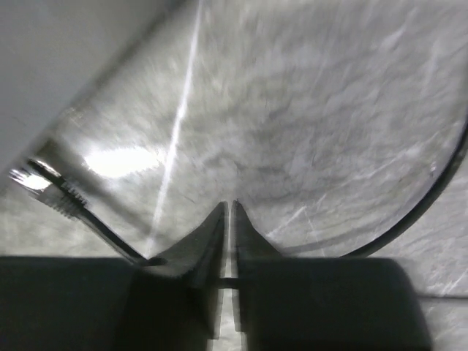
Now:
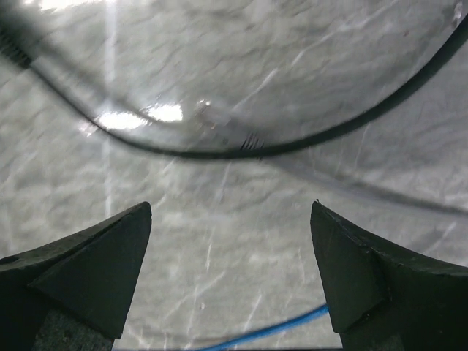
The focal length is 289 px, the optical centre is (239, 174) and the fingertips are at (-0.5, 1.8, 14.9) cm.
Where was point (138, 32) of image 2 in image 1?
[190, 182]
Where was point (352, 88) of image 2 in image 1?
[361, 217]
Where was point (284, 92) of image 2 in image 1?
[309, 222]
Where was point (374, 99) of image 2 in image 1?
[376, 224]
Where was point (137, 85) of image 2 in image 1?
[182, 222]
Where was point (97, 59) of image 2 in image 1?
[148, 203]
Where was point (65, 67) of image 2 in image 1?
[114, 210]
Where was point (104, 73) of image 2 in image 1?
[152, 214]
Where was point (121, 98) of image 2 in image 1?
[163, 233]
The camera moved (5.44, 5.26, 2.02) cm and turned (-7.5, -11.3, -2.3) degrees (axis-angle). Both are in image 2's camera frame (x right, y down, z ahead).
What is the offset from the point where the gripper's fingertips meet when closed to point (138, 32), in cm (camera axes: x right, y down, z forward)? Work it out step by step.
In image 1: (190, 182)
Lens distortion: small
Corrected for the turn = (190, 182) rotated by (7.5, 11.3, 2.3) degrees = (248, 143)
Disparity in y = 143 - 32 = 111 px
Pixels from centre = 143 - 174 = -31 px
Depth = (focal length * move down - pixels from centre * move ahead) / disparity = (289 * 5.26 - (-31) * 2.02) / 111 = (1520.14 - (-62.62)) / 111 = 1582.76 / 111 = 14.3 cm
Right of the camera = (x - centre x) * depth / focal length = (138 - 239) * 14.3 / 289 = -5.0 cm
Down from the camera = (y - centre y) * depth / focal length = (32 - 174) * 14.3 / 289 = -7.0 cm
From the fingertips = (right, down, depth) - fingertips = (-5.0, -7.0, 14.3) - (-0.5, 1.8, 14.9) = (-4.5, -8.8, -0.6) cm
Between the fingers? no
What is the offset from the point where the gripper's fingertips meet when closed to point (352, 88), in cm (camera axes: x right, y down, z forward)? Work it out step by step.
In image 1: (361, 217)
Lens distortion: small
Corrected for the turn = (361, 217) rotated by (7.5, 11.3, 2.3) degrees = (432, 188)
Disparity in y = 188 - 88 = 100 px
Pixels from centre = 188 - 174 = 14 px
Depth = (focal length * move down - pixels from centre * move ahead) / disparity = (289 * 5.26 - 14 * 2.02) / 100 = (1520.14 - 28.28) / 100 = 1491.86 / 100 = 14.9 cm
Right of the camera = (x - centre x) * depth / focal length = (352 - 239) * 14.9 / 289 = 5.8 cm
Down from the camera = (y - centre y) * depth / focal length = (88 - 174) * 14.9 / 289 = -4.4 cm
From the fingertips = (right, down, depth) - fingertips = (5.8, -4.4, 14.9) - (-0.5, 1.8, 14.9) = (6.3, -6.2, 0.0) cm
Between the fingers? no
